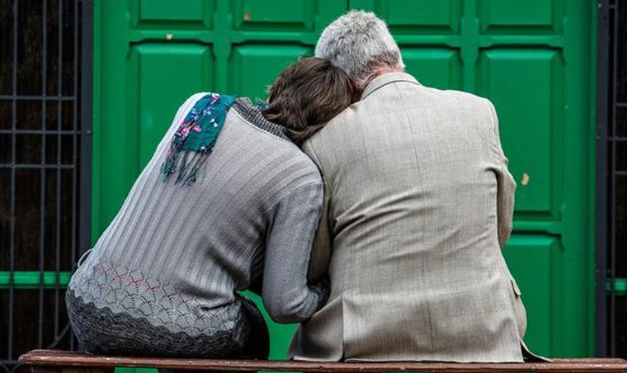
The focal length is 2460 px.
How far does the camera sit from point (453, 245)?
6.80 m

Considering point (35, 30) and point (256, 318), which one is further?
point (35, 30)

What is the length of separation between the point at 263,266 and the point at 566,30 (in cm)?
383

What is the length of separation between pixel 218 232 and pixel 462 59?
393cm

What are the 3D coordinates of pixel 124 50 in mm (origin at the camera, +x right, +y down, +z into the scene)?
(-808, -579, 10493)

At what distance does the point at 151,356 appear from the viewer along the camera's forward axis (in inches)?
271

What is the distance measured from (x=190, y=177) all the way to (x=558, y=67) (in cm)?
405

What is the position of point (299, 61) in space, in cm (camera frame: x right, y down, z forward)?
(-4, -36, 713)

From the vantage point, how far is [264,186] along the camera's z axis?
6740mm

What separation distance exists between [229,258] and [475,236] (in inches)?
27.0

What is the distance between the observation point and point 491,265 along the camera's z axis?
6.86 meters

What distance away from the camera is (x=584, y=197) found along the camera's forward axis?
10521mm

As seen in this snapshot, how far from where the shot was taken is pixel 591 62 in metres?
10.5

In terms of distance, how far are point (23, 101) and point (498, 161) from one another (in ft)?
12.8

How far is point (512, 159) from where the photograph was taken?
1049 cm

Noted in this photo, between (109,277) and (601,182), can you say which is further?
(601,182)

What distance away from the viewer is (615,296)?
10.5 metres

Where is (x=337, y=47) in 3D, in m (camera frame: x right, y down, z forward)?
(0.07, -0.41, 7.18)

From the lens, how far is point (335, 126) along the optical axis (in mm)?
6925

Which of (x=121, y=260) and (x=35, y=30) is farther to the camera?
(x=35, y=30)

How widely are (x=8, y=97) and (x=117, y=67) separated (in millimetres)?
480
